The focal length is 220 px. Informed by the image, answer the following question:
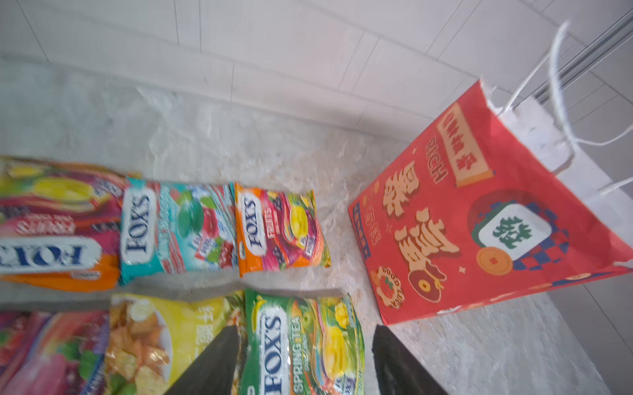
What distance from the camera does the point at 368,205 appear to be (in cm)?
37.1

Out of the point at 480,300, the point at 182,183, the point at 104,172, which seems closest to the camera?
the point at 480,300

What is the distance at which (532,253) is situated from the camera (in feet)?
0.599

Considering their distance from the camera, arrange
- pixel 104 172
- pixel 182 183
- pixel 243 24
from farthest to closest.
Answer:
pixel 243 24, pixel 182 183, pixel 104 172

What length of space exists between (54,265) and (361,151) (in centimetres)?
55.2

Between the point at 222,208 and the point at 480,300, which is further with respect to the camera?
the point at 222,208

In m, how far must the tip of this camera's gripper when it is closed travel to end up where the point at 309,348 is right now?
0.188

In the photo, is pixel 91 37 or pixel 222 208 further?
pixel 91 37

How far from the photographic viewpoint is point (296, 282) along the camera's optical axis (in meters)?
0.334

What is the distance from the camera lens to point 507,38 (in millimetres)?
488

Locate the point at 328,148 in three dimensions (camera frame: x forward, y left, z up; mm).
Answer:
(516, -53, 133)

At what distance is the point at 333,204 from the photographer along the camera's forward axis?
0.438 meters

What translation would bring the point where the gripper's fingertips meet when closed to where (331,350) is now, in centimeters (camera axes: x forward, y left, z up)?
(16.4, -3.1, -10.3)

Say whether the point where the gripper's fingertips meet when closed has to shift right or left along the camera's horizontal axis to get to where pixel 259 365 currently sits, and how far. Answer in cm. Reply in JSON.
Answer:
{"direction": "left", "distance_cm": 4.9}

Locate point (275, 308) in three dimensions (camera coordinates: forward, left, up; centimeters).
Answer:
(27.0, 3.7, -11.3)

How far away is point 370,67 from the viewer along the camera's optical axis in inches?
19.53

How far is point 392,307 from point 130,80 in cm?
59.4

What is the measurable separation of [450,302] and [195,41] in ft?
1.818

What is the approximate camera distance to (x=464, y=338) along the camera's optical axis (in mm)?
392

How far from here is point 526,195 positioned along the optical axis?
0.179 meters

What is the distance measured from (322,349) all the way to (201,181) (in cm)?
29.0

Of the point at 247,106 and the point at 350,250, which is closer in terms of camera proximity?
the point at 350,250

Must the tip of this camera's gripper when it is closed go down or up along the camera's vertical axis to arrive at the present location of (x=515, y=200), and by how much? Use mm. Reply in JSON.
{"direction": "up", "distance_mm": 58}

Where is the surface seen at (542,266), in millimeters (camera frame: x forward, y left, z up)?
(179, -192, -42)

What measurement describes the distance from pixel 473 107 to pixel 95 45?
1.904ft

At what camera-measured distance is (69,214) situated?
0.246 metres

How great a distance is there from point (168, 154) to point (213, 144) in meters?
0.076
